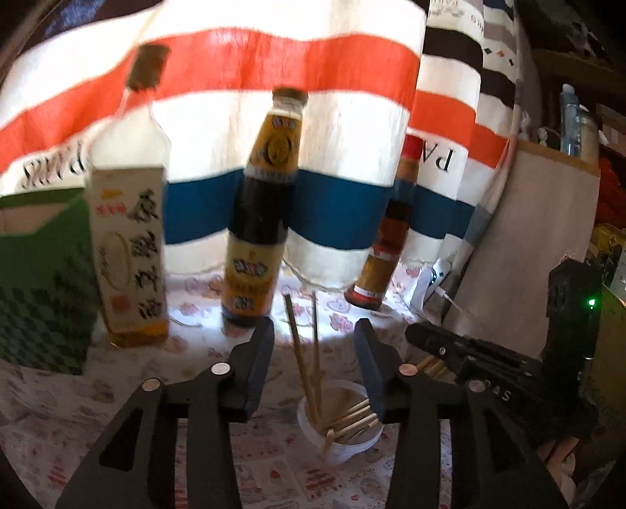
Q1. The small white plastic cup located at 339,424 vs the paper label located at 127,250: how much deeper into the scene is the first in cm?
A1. 9.7 centimeters.

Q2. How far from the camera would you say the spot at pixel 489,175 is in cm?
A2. 29.5 centimeters.

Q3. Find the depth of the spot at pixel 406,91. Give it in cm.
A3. 16.5 centimeters.

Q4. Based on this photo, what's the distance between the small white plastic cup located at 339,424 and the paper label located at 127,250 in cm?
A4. 28.1 centimeters.

